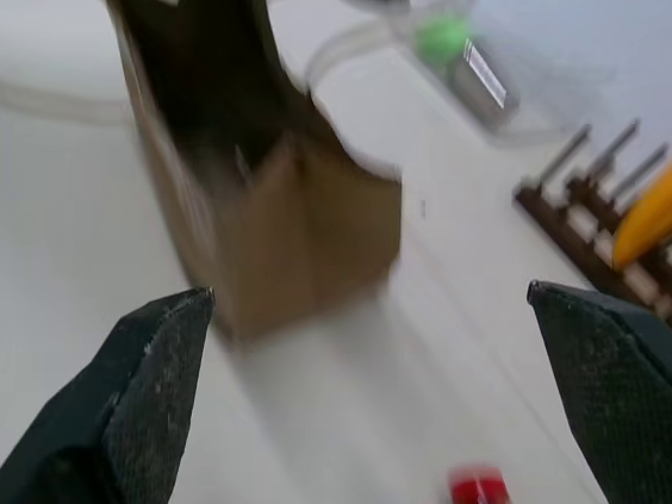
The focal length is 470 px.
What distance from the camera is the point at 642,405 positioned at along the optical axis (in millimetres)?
68

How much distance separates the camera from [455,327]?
335 mm

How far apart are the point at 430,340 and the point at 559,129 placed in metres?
0.397

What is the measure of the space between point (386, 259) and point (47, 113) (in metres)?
0.243

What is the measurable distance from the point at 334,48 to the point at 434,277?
28.8 cm

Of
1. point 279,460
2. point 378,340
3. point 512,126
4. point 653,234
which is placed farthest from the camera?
point 512,126

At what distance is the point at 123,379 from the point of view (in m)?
0.062

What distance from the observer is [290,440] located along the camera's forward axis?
238mm

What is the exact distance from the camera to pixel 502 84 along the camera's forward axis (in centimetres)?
57.1

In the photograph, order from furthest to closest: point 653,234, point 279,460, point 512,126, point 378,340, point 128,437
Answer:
1. point 512,126
2. point 653,234
3. point 378,340
4. point 279,460
5. point 128,437

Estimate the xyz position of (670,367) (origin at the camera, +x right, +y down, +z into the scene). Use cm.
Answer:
(4.6, 1.6, 6.5)

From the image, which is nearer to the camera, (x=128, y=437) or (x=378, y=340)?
(x=128, y=437)

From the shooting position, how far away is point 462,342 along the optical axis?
0.329 m

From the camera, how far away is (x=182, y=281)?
0.886 ft

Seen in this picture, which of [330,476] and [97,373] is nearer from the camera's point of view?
[97,373]

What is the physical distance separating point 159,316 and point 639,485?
0.077m

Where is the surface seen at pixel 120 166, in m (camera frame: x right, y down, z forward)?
(-0.141, -0.056, 0.303)

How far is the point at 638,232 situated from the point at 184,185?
39.1 centimetres

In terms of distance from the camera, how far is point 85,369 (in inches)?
2.55

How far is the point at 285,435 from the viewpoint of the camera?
23.9 centimetres

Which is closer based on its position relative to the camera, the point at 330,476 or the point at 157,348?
the point at 157,348

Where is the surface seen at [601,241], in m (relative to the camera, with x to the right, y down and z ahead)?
(0.253, -0.010, 0.452)

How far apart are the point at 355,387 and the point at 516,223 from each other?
0.257m
